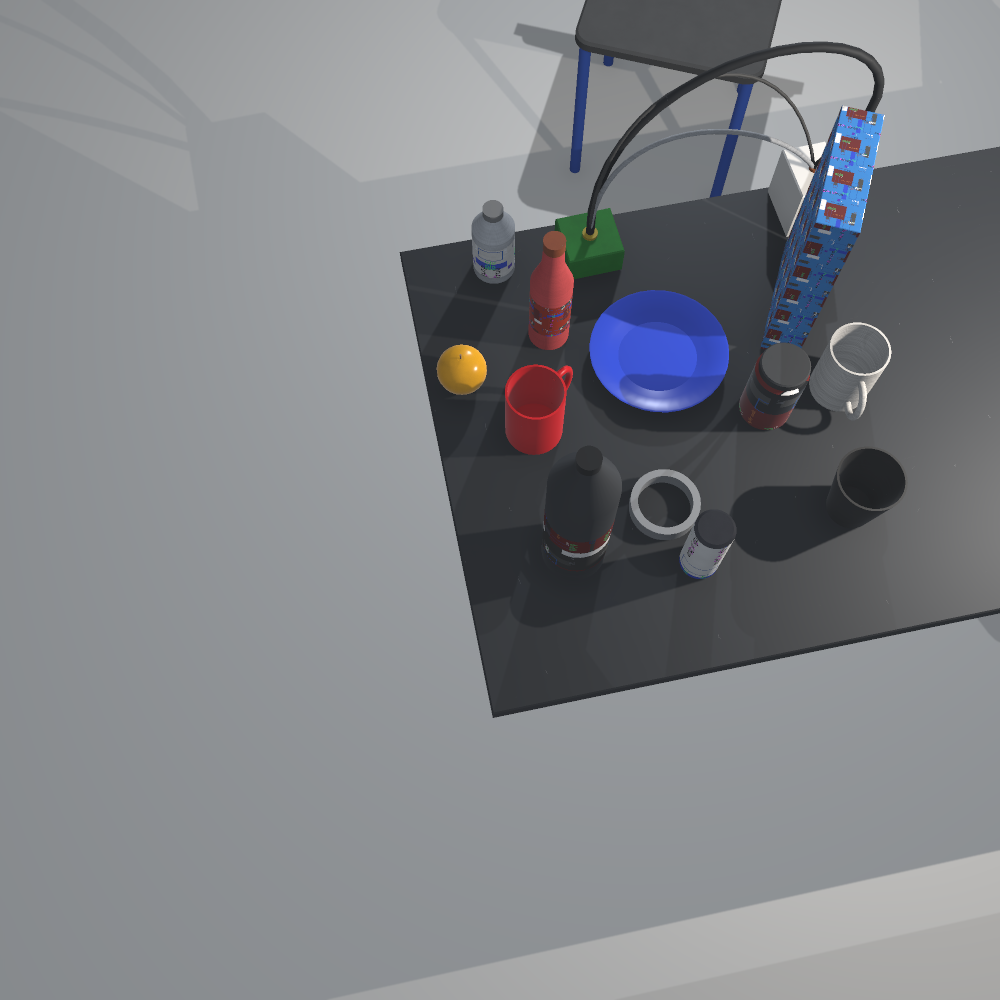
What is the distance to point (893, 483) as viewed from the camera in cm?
141.9

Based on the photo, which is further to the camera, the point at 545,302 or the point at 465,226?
the point at 465,226

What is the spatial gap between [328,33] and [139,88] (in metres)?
0.552

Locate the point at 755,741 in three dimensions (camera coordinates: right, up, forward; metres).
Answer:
(0.551, -0.520, 2.296)

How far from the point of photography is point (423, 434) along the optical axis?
2571 millimetres

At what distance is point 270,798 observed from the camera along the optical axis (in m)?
2.260

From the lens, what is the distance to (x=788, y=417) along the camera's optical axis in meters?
1.518

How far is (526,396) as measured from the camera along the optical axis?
1519mm

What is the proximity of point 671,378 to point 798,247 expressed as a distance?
25.6 cm

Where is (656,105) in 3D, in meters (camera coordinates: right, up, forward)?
(0.208, 0.524, 1.415)

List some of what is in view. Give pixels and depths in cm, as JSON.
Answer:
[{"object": "jar", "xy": [775, 386], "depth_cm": 141.2}]

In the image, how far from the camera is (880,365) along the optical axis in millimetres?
1484

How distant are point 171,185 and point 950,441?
2156mm

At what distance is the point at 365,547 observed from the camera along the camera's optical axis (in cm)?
246.6

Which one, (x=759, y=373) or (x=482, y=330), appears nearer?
(x=759, y=373)

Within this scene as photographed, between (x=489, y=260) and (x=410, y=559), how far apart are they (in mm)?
1031

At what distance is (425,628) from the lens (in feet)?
7.853
